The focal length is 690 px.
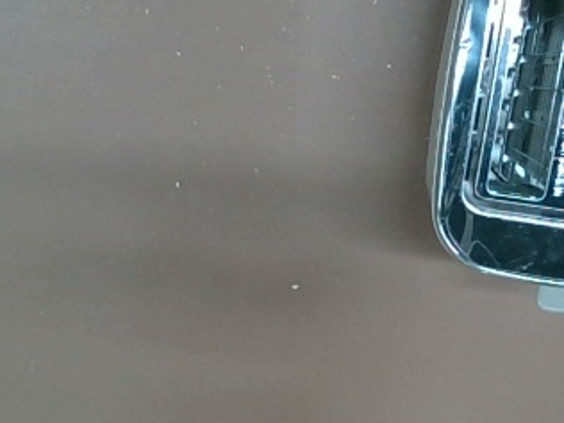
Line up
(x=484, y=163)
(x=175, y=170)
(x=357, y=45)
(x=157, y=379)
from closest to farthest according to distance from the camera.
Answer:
1. (x=484, y=163)
2. (x=357, y=45)
3. (x=175, y=170)
4. (x=157, y=379)

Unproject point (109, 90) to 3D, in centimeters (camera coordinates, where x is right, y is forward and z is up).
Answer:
(-15.5, 64.3, 11.0)

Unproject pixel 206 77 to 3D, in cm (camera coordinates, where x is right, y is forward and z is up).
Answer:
(-6.7, 62.5, 12.0)

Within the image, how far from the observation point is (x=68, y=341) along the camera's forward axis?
0.703 m

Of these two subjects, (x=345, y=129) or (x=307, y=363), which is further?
(x=307, y=363)

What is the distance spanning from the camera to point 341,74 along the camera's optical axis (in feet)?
1.979

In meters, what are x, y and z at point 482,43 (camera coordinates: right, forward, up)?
(0.121, 0.406, 0.101)

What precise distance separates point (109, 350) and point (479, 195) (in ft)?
1.394

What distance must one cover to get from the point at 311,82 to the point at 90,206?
9.47 inches

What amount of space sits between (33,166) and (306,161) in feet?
0.853

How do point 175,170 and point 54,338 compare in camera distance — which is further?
point 54,338

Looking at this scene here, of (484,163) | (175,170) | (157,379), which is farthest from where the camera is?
(157,379)

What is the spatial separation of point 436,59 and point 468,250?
8.58 inches

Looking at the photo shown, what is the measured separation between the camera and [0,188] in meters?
0.682

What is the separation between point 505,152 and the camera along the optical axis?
49.7 centimetres

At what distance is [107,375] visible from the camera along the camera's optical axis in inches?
27.65

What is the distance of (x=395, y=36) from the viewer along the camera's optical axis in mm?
589

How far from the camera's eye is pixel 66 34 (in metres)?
0.640

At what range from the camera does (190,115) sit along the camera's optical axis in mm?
634

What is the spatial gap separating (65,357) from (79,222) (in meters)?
0.142

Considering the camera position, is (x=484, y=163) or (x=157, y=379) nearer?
(x=484, y=163)

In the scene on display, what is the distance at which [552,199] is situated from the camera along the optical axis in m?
0.418

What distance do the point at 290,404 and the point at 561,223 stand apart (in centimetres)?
35.4
